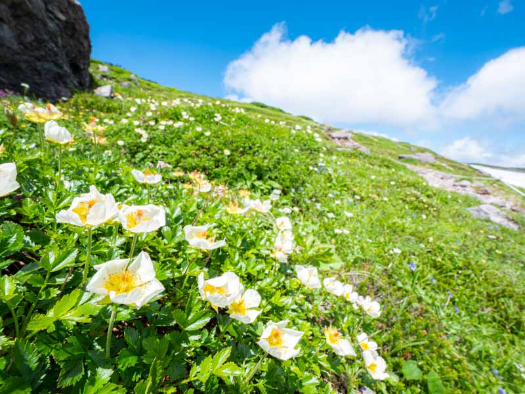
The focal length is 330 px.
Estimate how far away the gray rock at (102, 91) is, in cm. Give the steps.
Edges: (94, 91), (112, 91)
Physical size ≈ 35.1 cm
Apparent size = 112 - 94 = 18 px
Distance = focal length * physical size / apparent size = 330 * 35.1 / 18 = 643.5 cm
